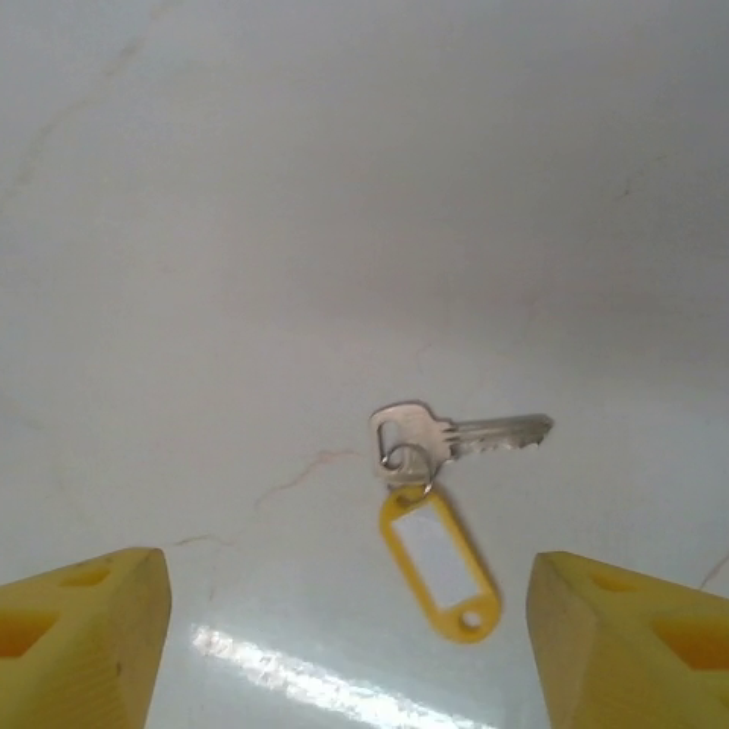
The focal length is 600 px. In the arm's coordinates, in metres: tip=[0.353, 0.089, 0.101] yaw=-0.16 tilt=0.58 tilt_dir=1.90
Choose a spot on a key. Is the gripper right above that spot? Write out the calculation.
Key: pixel (462, 436)
Where the gripper would land: (435, 489)
Error right in the image ≈ 0.007 m
Error up in the image ≈ 0.016 m
Image right, in the arm's axes = (cos(yaw), sin(yaw)) = (cos(-0.16), sin(-0.16)) = (0.987, -0.159)
Image up, in the arm's axes = (-sin(yaw), cos(yaw)) = (0.159, 0.987)
Move = error right · image right + error up · image up = 0.007 · (0.987, -0.159) + 0.016 · (0.159, 0.987) = (0.009, 0.015) m
New position = tip + move = (0.353, 0.089) + (0.009, 0.015) = (0.362, 0.104) m
Length of the move = √(0.009² + 0.015²) = 0.017 m
Lined up (within 0.02 m)? 0.017 < 0.02, so yes
